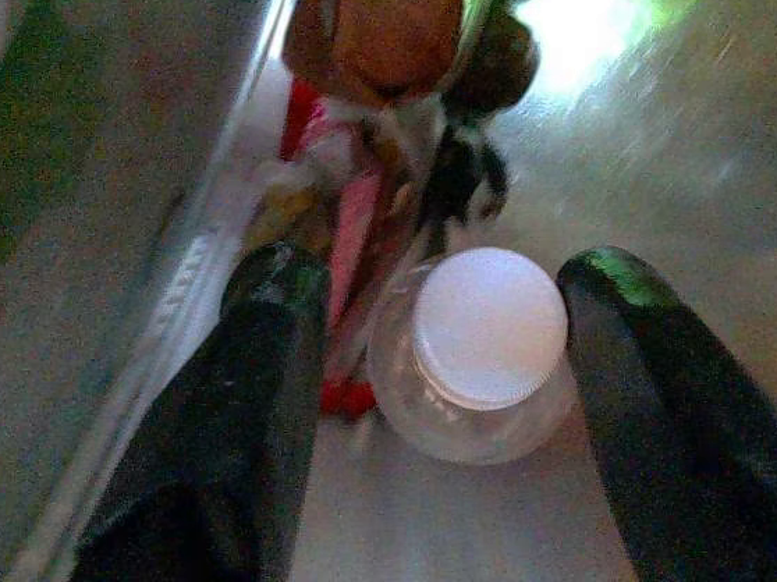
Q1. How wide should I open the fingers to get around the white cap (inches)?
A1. 1.0 inches

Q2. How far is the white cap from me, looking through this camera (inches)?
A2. 3.9 inches

